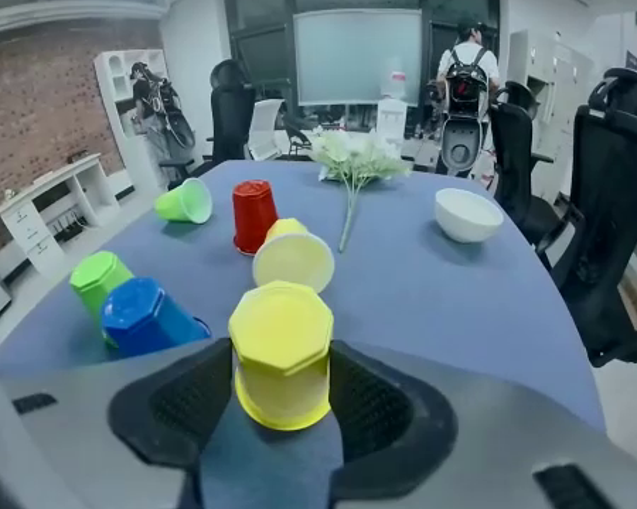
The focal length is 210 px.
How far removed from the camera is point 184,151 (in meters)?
2.193

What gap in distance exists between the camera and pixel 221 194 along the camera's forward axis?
400 millimetres

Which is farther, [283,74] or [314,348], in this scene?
[283,74]

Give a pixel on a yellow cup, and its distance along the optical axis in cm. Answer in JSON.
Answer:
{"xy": [280, 351], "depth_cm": 10.0}

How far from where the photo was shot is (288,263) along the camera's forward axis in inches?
7.43

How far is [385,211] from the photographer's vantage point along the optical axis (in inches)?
13.92

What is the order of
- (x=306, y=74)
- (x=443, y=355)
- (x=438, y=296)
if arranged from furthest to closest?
(x=306, y=74), (x=438, y=296), (x=443, y=355)

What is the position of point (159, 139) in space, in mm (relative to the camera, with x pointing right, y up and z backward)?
(-1876, 1389, -1902)

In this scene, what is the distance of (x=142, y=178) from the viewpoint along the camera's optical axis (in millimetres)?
2199

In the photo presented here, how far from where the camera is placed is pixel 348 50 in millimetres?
2076

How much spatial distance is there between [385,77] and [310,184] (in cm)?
246.5

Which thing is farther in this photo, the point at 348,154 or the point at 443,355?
the point at 348,154

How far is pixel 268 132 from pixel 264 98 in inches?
63.98

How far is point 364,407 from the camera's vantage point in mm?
84

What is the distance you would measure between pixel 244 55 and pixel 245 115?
7.907 ft

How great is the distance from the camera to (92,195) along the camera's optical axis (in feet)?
5.325

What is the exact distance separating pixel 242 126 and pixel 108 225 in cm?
198.0

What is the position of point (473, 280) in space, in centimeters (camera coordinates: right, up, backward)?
(18.9, -3.3, -23.9)
